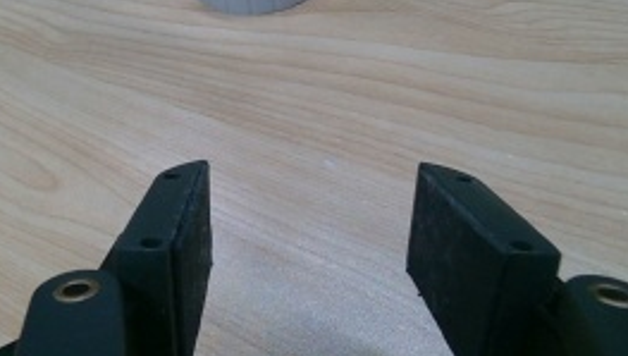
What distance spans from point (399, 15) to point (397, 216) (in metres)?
0.10

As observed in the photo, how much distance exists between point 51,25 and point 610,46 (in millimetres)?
223

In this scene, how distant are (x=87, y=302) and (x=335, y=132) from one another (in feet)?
0.39

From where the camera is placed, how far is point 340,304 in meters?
0.13

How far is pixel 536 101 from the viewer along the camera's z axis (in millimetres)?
180

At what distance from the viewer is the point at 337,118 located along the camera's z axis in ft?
0.58

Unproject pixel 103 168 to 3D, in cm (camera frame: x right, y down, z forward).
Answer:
(-6.8, -0.3, 16.3)

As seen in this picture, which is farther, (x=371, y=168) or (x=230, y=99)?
(x=230, y=99)

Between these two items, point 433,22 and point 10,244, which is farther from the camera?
point 433,22

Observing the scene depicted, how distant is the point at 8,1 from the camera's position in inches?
9.12

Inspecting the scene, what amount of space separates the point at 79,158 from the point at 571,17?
0.19 meters

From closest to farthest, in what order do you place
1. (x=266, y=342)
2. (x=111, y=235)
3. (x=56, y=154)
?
1. (x=266, y=342)
2. (x=111, y=235)
3. (x=56, y=154)

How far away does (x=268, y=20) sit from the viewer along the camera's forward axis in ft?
0.70

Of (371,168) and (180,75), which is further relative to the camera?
(180,75)

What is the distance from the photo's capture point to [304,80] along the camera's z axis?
0.19 meters

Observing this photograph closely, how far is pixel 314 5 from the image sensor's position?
221 millimetres

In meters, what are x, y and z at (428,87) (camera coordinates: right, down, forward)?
(0.040, -0.032, 0.186)

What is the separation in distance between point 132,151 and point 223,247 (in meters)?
0.05

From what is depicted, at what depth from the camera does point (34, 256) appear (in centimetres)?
14.1

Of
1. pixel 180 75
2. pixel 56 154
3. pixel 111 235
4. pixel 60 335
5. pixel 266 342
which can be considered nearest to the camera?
pixel 60 335

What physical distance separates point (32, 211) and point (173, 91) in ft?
0.21

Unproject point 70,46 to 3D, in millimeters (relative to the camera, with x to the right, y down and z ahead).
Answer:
(-100, -54, 206)

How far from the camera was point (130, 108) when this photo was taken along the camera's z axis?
0.595 feet
